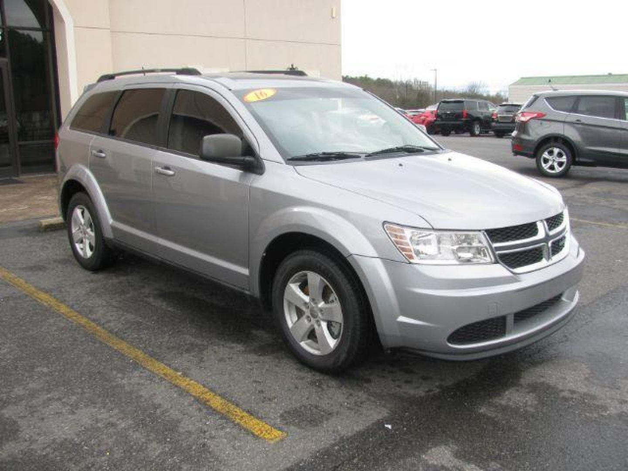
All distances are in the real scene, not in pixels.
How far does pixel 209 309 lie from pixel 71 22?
920 centimetres

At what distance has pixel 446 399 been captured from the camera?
139 inches

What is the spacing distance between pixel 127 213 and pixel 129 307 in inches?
31.1

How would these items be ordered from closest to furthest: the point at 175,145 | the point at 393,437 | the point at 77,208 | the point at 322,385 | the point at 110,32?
the point at 393,437
the point at 322,385
the point at 175,145
the point at 77,208
the point at 110,32

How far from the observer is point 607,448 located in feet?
9.96

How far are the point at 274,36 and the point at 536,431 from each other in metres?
13.7

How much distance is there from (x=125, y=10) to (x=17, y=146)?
3.56m

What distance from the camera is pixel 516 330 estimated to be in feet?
11.3

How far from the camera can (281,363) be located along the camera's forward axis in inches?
157

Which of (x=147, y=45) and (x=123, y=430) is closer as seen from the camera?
(x=123, y=430)

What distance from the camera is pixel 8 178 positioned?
1234cm

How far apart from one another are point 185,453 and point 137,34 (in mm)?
11771

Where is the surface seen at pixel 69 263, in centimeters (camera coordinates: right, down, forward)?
(-252, 29, 632)

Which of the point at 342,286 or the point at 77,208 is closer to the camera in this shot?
the point at 342,286

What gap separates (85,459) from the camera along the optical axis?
9.58ft

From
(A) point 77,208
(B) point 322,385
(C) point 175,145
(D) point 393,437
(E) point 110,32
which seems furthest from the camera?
(E) point 110,32

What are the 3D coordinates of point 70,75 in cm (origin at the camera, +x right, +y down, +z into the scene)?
(-478, -315, 1206)

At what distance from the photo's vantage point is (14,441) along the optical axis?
3066 mm

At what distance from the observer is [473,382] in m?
3.75

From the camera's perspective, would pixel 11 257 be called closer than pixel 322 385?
No

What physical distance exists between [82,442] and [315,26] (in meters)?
14.8

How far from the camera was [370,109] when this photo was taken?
4.98 meters

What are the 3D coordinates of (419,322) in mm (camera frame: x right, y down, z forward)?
(563, 463, 3281)
